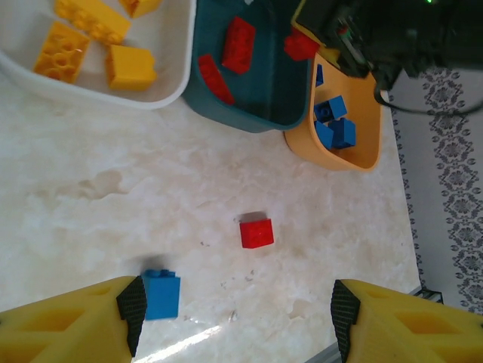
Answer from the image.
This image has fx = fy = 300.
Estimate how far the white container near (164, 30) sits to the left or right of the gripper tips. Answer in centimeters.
8.5 centimeters to the left
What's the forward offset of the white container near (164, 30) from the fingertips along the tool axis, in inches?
12.1 inches
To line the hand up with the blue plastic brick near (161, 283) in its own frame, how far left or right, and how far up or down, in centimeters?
7.3 centimeters to the left, then 13.8 centimeters down
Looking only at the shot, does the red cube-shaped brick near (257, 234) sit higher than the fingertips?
yes
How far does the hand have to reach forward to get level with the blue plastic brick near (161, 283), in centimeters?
14.2 centimeters
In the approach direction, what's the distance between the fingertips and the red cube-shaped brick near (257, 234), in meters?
0.237 meters
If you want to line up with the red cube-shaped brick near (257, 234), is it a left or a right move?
right
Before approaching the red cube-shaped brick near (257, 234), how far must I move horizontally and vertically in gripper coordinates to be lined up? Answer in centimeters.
2.4 centimeters to the right, then 14.7 centimeters down
